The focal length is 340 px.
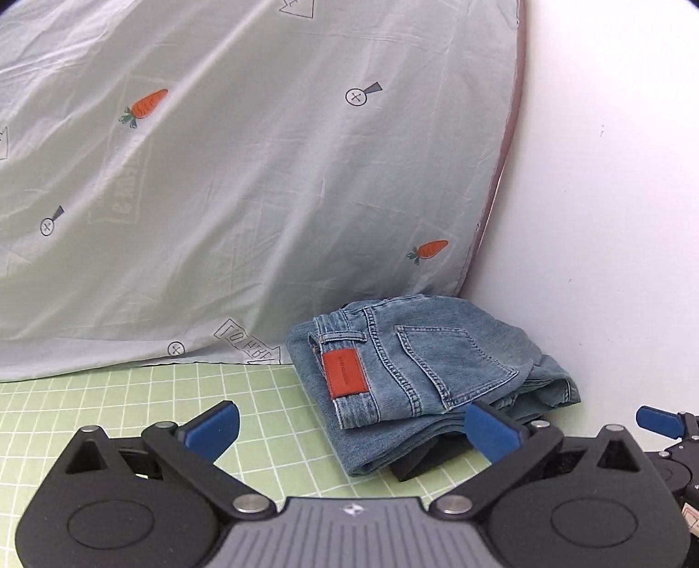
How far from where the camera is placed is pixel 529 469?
6.4cm

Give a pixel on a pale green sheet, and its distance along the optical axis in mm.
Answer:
[253,425], 398 mm

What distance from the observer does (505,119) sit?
1.529 feet

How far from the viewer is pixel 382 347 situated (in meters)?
0.399

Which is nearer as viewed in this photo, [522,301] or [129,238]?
[129,238]

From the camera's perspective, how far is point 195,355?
0.505 meters

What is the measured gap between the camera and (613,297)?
0.350 metres

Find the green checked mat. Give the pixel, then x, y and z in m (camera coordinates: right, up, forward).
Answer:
[76, 401], at (-0.402, -0.157, 0.364)

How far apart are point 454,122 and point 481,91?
0.073m

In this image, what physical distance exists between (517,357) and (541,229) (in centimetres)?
20.0

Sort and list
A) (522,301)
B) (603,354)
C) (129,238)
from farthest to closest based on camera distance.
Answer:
(522,301), (129,238), (603,354)

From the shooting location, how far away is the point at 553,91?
0.408 m

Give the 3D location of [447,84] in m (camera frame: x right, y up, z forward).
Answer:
(0.140, 0.293, 0.426)

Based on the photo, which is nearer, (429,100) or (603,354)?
(603,354)

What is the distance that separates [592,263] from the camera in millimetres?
383

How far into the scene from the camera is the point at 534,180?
47.1cm

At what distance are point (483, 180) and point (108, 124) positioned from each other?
560 millimetres

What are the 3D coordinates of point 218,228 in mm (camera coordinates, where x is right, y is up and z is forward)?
(-181, 81, 450)

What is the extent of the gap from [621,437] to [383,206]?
0.442m
